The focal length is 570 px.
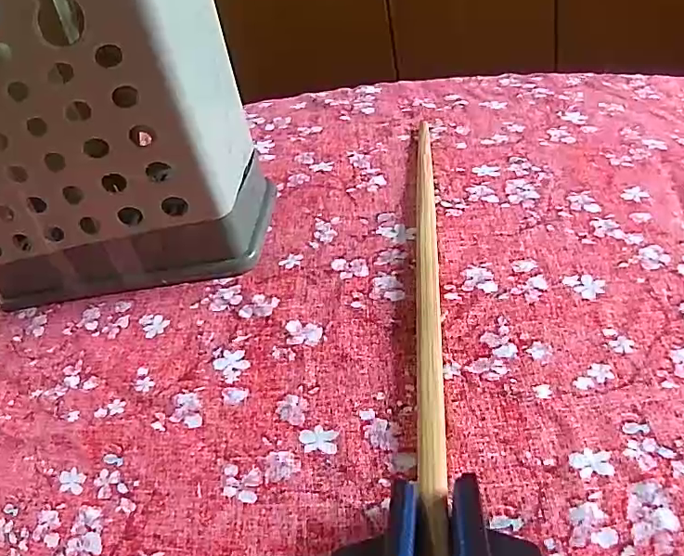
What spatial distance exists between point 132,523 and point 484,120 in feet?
0.716

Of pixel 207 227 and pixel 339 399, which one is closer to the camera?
pixel 339 399

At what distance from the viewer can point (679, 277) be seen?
0.162 meters

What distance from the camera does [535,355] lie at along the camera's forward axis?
0.151m

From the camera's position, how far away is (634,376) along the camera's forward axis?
13.9 cm

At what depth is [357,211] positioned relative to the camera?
0.710ft

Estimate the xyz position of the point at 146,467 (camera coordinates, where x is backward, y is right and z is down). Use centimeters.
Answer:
(-15.0, -5.7, 5.1)

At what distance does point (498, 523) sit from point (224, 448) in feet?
0.247

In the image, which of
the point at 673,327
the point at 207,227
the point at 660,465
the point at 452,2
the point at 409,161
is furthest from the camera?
the point at 452,2

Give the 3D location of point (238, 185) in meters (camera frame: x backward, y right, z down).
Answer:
(-0.200, -0.037, -0.033)

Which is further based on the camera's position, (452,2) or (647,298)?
(452,2)

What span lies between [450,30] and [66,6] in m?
1.229

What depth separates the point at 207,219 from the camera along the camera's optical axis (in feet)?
0.629

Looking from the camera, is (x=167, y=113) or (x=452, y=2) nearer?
(x=167, y=113)

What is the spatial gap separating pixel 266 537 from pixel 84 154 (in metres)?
0.131

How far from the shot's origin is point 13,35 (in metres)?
0.141

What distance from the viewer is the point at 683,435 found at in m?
0.121

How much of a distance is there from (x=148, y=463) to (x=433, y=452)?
0.081 metres

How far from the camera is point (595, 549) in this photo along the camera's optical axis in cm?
10.6

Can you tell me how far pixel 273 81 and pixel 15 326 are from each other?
120.5 cm

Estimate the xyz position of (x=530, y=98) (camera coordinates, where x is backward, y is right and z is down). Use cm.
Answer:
(-26.5, 9.0, -9.2)

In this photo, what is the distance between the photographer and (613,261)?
173 mm

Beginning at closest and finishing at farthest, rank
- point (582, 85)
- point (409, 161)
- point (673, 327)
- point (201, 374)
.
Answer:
1. point (673, 327)
2. point (201, 374)
3. point (409, 161)
4. point (582, 85)
